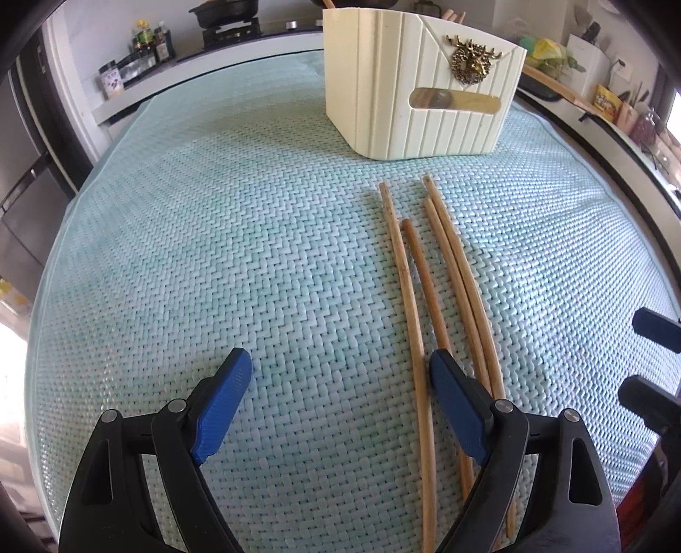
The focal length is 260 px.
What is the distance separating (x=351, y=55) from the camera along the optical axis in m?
0.138

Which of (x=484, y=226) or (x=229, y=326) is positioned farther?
(x=484, y=226)

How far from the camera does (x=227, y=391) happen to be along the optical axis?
8.7 centimetres

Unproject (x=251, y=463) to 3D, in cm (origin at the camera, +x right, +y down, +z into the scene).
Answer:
(-3.9, 8.2, 9.3)

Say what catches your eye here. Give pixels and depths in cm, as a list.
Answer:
- cream utensil box (409, 85): 13.9 cm
- woven mint mat (256, 238): 15.8 cm

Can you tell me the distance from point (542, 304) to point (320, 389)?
0.143 m

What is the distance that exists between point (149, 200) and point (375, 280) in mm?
211

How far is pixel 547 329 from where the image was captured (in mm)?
121

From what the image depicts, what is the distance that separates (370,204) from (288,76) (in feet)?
1.215

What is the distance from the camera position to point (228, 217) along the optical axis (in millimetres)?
168

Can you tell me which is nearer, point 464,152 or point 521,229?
point 521,229

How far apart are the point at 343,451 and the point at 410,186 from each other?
6.87 inches

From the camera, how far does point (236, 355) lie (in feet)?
0.348

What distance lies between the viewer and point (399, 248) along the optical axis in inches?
5.77

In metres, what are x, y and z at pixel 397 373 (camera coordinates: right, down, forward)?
(0.028, 0.043, 0.116)

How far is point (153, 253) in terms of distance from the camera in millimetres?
155

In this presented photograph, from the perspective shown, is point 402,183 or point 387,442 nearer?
point 387,442

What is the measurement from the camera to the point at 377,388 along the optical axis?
11.2 cm
